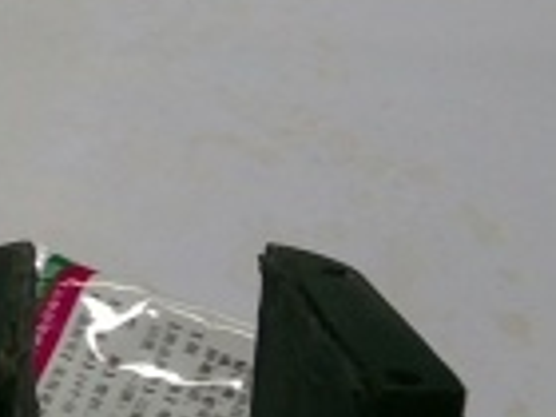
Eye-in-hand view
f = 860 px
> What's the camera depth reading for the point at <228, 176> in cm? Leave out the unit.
22.6
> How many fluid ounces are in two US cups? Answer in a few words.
16 fluid ounces
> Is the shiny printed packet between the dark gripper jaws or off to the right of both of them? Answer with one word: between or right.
Between
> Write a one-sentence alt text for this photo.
Two dark gripper jaws sit on either side of a shiny printed packet in front of a pale, faintly stained surface.
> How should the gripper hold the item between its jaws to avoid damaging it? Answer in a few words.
Gently, without squeezing too hard
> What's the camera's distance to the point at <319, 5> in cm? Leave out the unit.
28.2
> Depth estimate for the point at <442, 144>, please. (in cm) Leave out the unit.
23.6
